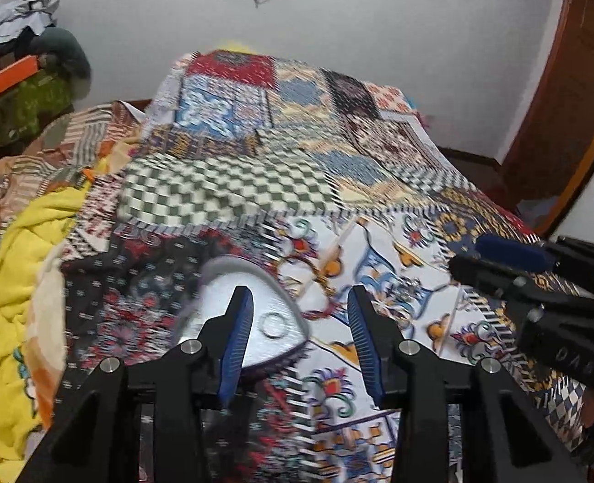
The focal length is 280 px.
**Question:** Estimate the depth separation of the point at column 462, row 296 relative to the point at column 216, row 434. A rough figure will do. Reply in plain English.
**Answer:** by 10 cm

**Question:** Depth of the point at column 408, row 308 from the viewer? A rough figure will do. Reply in plain English.
**Answer:** 26 cm from the camera.

**Question:** closer one? the point at column 227, row 442 / the point at column 420, row 99
Reply in plain English.
**Answer:** The point at column 227, row 442 is nearer the lens.

**Question:** delta depth the point at column 464, row 78 vs the point at column 343, row 125? A rough figure will do. Reply in plain English.
**Answer:** It's 73 cm farther away.

**Question:** How much distance lies between the point at column 420, row 99 and the point at column 462, row 296, point to point? A rough figure will do. Reply in plain English.
**Answer:** They're about 169 cm apart.

